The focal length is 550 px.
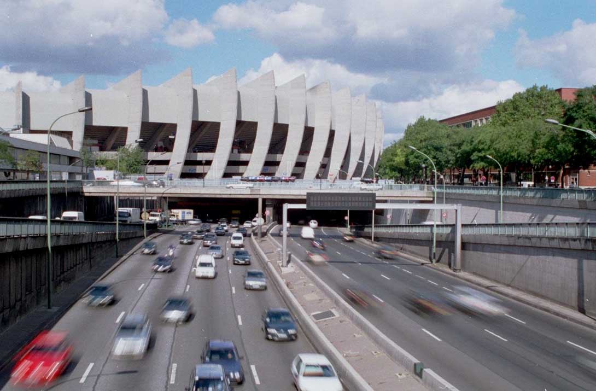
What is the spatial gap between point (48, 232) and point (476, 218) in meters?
47.1

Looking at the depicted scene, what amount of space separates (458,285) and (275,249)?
906 inches

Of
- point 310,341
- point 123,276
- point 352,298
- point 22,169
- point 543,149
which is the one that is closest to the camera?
point 310,341

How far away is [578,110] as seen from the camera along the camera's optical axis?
145 feet

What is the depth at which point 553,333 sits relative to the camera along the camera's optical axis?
86.3 feet

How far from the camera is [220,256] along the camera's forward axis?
50406mm

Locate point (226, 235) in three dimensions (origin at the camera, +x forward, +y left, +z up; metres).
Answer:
(75.38, 9.76, -5.46)

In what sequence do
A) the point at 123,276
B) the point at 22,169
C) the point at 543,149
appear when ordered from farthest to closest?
1. the point at 22,169
2. the point at 543,149
3. the point at 123,276

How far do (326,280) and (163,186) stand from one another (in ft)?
135

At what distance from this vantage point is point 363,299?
3328cm

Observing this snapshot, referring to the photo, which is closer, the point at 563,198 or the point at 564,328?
the point at 564,328

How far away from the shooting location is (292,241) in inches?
2790

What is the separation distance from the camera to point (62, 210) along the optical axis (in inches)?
2813

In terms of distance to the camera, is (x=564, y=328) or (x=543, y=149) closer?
(x=564, y=328)

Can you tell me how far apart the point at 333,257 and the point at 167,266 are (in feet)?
61.3

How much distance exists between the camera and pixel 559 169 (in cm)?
7412

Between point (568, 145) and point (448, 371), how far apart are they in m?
33.9

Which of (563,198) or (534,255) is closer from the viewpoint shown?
(534,255)

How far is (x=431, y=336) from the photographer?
986 inches

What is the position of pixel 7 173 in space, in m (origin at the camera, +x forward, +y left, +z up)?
(76.00, 40.06, 3.09)

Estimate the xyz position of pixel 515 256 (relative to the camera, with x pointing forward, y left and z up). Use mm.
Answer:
(37812, -14944, -4200)

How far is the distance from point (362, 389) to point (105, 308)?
17797 mm

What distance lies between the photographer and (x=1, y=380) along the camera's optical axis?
18641 millimetres
